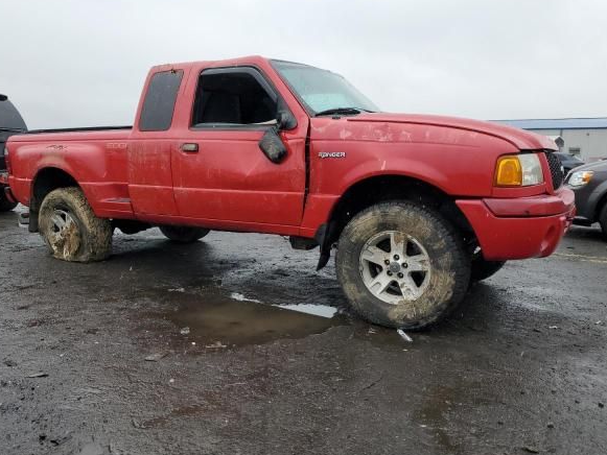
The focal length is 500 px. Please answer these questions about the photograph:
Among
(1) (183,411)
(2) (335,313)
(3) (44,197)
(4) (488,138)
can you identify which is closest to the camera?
(1) (183,411)

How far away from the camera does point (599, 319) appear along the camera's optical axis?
382 cm

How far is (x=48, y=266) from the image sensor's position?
5.45 meters

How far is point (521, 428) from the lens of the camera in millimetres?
2292

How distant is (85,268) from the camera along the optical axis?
5.36 metres

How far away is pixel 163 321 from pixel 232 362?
0.97 meters

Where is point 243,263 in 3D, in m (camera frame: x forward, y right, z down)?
(5.66, -0.68, 0.41)

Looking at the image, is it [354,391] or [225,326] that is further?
[225,326]

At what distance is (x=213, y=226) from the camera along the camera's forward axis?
14.6ft

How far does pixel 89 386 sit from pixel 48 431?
0.45 metres

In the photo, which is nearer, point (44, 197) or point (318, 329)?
point (318, 329)

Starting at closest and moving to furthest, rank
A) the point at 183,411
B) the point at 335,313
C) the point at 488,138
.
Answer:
the point at 183,411 < the point at 488,138 < the point at 335,313

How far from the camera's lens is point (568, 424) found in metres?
2.32

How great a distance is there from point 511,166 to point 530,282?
7.28ft

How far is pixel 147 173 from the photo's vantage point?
15.3 feet

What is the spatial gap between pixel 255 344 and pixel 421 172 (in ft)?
5.15

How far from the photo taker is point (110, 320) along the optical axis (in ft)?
12.3

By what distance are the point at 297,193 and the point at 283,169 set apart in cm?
21

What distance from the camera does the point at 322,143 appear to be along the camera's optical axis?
365 cm

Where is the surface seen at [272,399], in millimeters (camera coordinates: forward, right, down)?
(2545, -161, 884)

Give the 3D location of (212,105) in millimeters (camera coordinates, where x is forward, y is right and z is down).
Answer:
(4573, -831, -1112)

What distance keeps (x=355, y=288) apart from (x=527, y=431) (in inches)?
61.8

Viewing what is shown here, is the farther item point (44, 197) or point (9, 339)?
point (44, 197)
